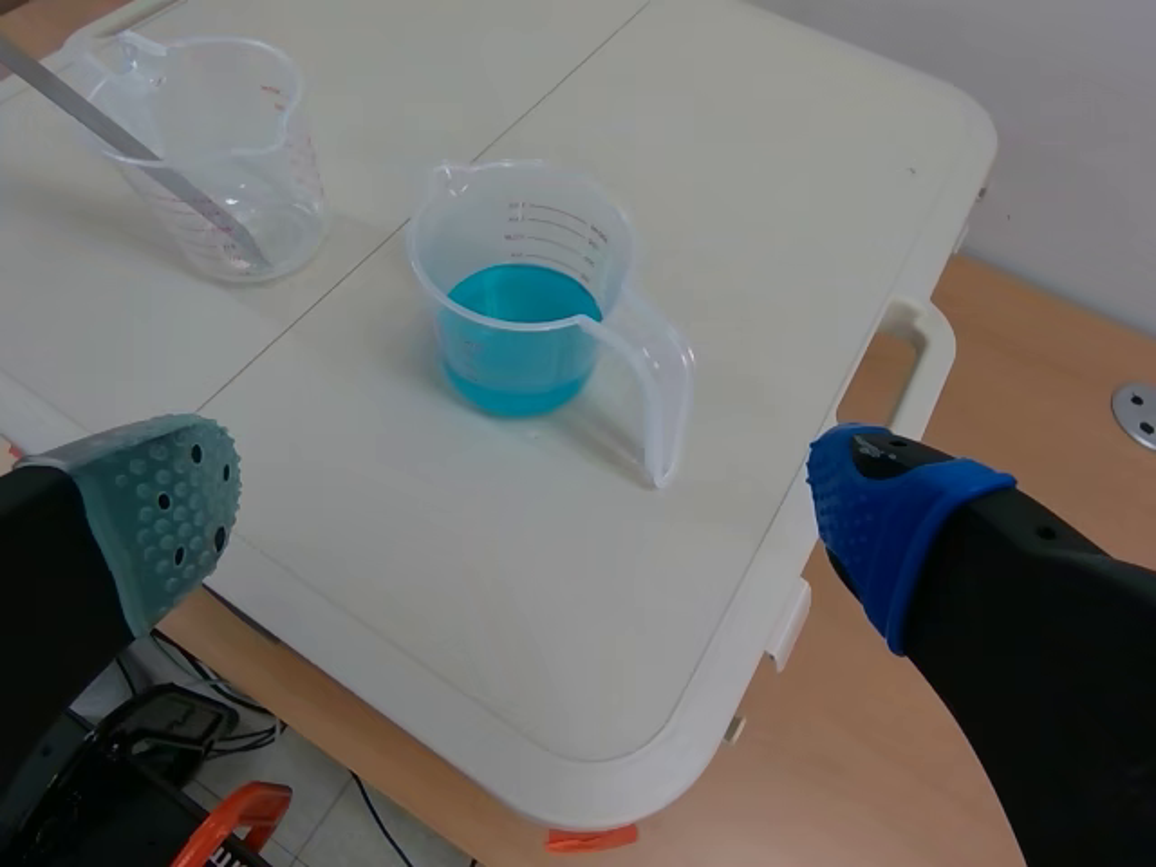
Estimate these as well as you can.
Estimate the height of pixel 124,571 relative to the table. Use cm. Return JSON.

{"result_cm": 21.5}

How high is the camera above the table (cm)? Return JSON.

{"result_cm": 30.7}

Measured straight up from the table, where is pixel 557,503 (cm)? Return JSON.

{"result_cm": 0.0}

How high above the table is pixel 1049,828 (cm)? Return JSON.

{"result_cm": 23.2}

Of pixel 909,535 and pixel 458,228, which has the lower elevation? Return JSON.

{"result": "pixel 458,228"}

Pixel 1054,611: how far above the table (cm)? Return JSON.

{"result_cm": 24.2}

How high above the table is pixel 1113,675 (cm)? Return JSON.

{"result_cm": 24.7}

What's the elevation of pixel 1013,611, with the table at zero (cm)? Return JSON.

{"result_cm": 23.7}

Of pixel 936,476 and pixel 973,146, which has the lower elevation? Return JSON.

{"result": "pixel 973,146"}

